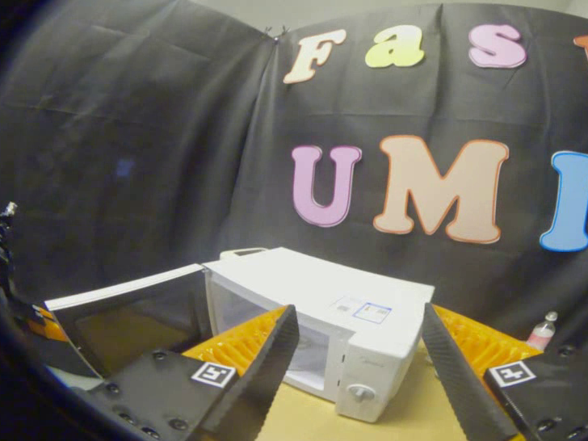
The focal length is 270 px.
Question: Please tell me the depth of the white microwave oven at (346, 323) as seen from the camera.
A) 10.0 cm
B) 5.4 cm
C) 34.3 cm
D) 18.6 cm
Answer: C

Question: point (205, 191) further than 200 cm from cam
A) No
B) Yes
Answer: A

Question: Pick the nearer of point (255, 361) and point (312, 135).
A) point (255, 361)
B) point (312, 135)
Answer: A

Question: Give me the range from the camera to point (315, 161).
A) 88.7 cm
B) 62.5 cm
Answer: A

